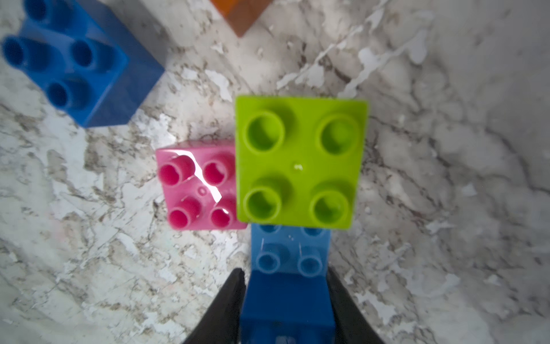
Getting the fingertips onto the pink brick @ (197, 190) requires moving 30 mm left, 49 mm up and 1 mm back.
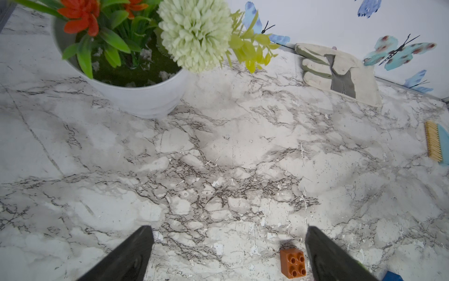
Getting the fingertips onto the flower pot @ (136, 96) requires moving 91 mm left, 56 mm up and 99 mm forward.
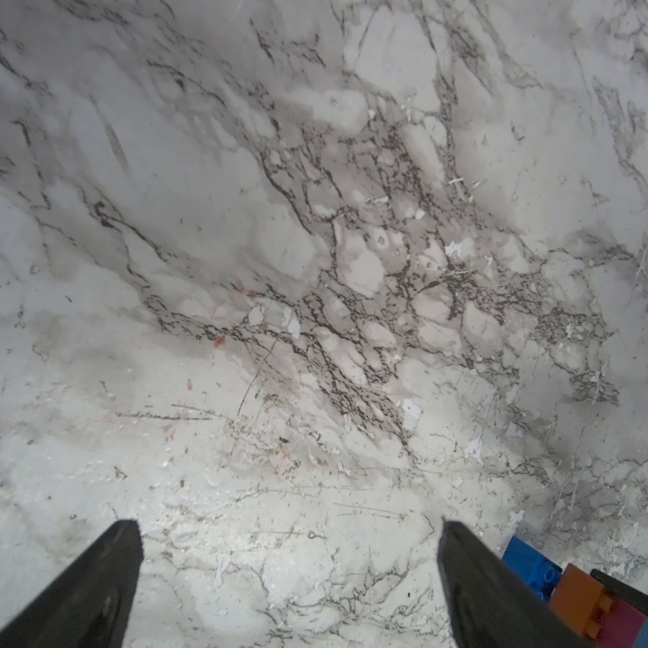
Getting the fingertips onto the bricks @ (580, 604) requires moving 171 mm right, 138 mm down and 57 mm forward.
